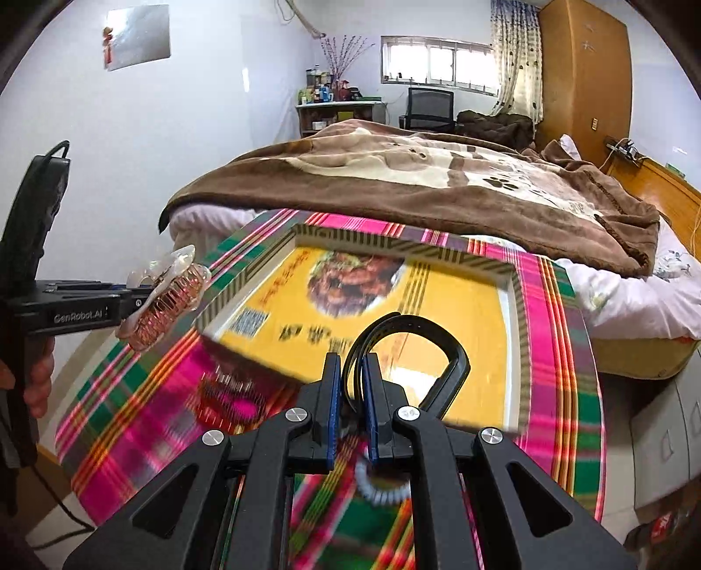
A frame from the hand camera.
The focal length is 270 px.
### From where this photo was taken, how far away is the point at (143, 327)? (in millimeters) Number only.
145

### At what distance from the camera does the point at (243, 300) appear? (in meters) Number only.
0.323

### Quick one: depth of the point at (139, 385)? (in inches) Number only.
8.9

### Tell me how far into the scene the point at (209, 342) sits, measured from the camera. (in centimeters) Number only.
25.0

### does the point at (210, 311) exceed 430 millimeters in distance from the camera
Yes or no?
no

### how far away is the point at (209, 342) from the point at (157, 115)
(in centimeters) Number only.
148.7

